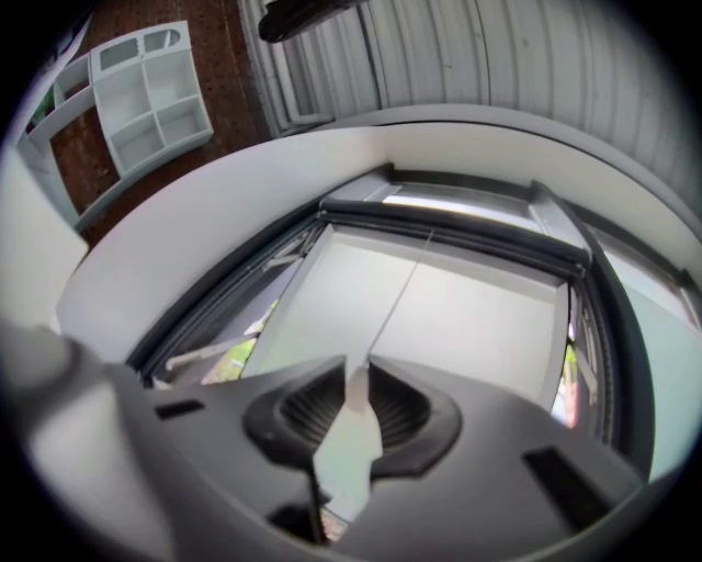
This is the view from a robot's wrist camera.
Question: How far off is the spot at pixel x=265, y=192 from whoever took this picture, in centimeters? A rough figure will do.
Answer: 45 cm

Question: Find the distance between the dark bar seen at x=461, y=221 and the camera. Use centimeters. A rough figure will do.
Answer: 34 cm

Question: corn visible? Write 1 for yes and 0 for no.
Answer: 0

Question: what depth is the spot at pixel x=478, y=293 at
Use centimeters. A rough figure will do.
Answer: 37 cm

